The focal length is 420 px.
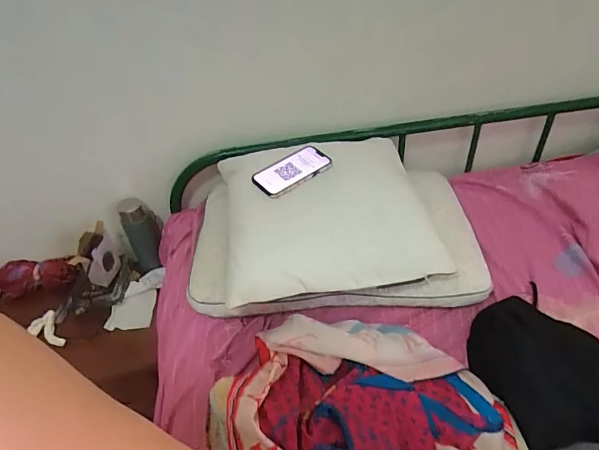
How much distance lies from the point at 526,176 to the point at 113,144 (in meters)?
1.013

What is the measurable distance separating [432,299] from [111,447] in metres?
0.689

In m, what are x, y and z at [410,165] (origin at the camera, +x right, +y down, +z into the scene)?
(0.301, -0.161, 1.124)

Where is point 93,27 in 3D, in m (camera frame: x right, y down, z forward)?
(-0.268, -0.257, 0.541)

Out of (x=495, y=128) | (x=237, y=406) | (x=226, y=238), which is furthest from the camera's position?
(x=495, y=128)

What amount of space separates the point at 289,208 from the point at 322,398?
34.3 centimetres

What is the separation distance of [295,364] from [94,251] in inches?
22.44

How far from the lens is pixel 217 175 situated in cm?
100.7

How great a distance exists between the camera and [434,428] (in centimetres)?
60.8

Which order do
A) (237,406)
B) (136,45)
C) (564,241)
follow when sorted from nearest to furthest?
(136,45)
(237,406)
(564,241)

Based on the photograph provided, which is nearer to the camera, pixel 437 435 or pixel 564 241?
pixel 437 435

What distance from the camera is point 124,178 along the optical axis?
1020mm

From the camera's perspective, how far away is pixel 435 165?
3.677ft

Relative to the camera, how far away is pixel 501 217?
0.986 metres

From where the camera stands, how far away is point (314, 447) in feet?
1.719

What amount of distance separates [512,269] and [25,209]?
1.179 m

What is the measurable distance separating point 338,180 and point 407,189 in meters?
0.172

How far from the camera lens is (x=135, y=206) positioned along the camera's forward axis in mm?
1015

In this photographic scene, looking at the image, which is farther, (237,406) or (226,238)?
(226,238)

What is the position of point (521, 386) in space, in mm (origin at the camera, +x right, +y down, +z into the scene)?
(376, 274, 704)

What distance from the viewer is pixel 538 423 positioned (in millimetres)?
667

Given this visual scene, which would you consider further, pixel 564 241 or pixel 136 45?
pixel 564 241

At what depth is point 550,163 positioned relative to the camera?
1081 millimetres
